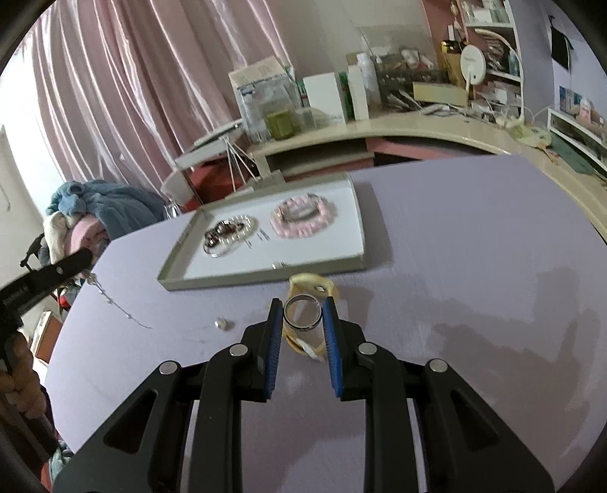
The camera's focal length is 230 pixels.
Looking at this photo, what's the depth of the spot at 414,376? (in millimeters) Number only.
66
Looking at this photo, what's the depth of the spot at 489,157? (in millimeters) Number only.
345
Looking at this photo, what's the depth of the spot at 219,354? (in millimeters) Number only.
73
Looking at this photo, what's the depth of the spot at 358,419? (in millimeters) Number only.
145
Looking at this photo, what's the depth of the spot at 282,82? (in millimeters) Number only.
639
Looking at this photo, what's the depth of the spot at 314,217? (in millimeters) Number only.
343
